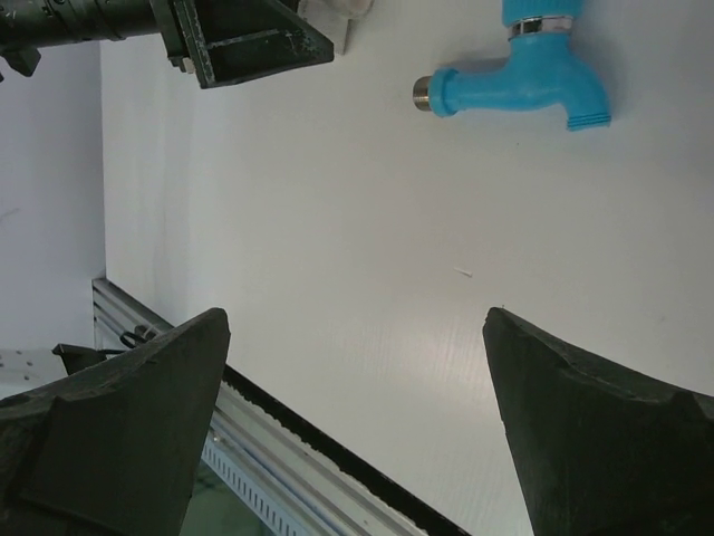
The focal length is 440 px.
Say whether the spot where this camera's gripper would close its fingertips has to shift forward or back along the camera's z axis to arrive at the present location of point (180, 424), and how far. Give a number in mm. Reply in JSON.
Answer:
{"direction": "back", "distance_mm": 41}

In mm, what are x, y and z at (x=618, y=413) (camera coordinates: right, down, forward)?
(44, 25, 74)

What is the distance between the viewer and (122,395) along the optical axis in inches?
3.21

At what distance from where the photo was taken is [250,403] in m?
0.464

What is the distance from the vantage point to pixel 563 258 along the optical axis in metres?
0.237

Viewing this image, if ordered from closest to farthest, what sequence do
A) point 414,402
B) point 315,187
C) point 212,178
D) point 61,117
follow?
point 414,402 < point 315,187 < point 212,178 < point 61,117

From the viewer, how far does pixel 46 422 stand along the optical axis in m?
0.062

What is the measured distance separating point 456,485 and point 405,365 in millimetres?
88

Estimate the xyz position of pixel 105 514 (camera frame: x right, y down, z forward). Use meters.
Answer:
(-0.046, 0.044, 0.078)

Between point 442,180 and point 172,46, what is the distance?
0.184 m

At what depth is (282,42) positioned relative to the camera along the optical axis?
0.268 metres

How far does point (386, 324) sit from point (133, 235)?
477 mm

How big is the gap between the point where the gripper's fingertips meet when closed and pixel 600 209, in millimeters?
153

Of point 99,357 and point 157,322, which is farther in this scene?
point 157,322

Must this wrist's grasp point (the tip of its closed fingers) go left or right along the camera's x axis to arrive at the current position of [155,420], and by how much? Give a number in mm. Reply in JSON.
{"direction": "left", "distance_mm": 43}

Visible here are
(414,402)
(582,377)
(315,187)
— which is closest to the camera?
(582,377)

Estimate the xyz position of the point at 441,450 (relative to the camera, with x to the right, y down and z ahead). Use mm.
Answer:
(57, 129, 306)

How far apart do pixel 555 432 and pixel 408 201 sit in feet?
0.726

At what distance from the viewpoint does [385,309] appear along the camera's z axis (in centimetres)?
32.7

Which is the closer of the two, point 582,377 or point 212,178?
point 582,377

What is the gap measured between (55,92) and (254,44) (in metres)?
0.592

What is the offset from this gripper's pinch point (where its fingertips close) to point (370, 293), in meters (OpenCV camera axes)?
(0.010, 0.003, 0.186)

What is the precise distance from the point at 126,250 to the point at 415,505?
55.8 centimetres

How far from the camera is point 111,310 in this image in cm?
72.8

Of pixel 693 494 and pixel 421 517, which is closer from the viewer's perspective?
pixel 693 494

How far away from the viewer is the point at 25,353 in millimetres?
441

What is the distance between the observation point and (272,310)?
1.389ft
